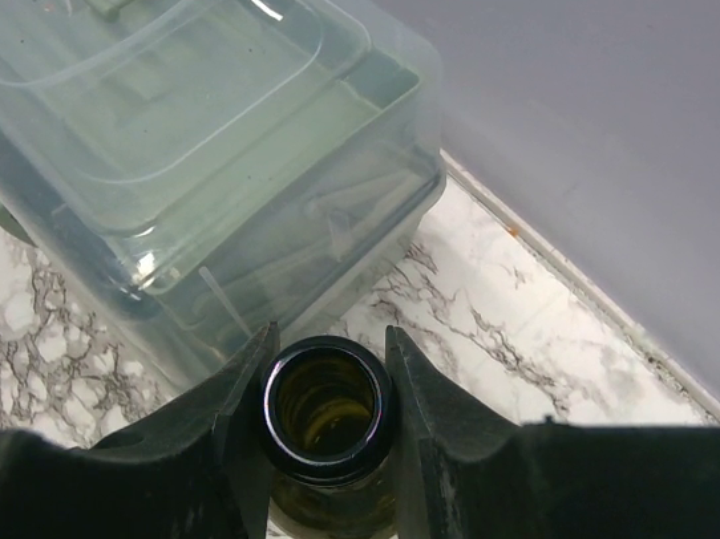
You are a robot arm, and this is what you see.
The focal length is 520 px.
What's the camera depth reading for the spot at pixel column 391, row 51? Roughly is fine.
Answer:
Depth: 25 centimetres.
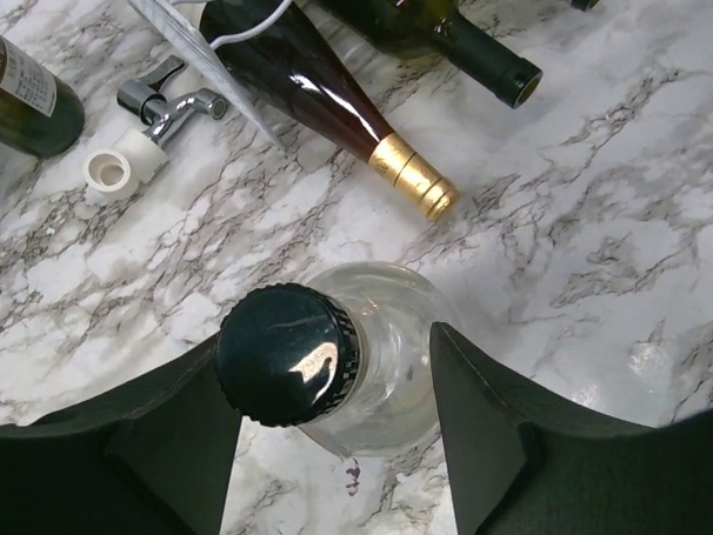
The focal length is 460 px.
What's the camera depth reading for the spot at pixel column 622, row 306? Roughly is fine.
Answer:
Depth: 32 centimetres.
